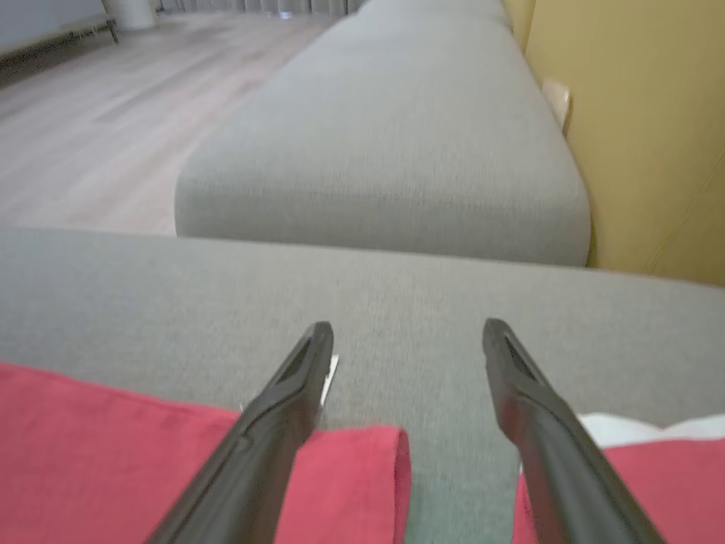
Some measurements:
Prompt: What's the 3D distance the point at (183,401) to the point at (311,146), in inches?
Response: 14.9 in

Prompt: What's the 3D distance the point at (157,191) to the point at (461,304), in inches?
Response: 44.4 in

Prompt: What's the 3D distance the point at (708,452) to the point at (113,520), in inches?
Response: 9.8 in

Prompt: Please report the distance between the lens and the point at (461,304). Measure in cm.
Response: 26.1 cm

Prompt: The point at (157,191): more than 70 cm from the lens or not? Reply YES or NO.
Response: YES

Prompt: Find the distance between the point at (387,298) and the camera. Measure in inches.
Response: 10.5 in

